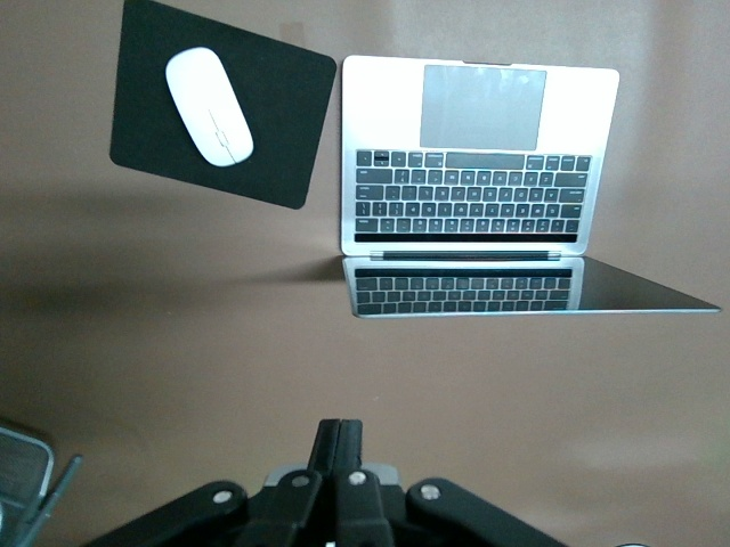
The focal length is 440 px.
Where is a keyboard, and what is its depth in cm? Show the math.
Position in the image: (408, 193)
Edges: (356, 193), (584, 193)
Span in pixels = 584 - 356 = 228 px
Actual span ≈ 27.1 cm
Depth = focal length · actual span / span in pixels = 440 · 27.1 / 228 = 52.3 cm
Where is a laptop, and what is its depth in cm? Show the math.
Position in the image: (472, 160)
Edges: (343, 186), (597, 188)
Span in pixels = √((597 - 343)² + (188 - 186)²) = 254 px
Actual span ≈ 30.1 cm
Depth = focal length · actual span / span in pixels = 440 · 30.1 / 254 = 52.1 cm
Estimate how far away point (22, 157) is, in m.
0.446
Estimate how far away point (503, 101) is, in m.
0.476
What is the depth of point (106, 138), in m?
0.449
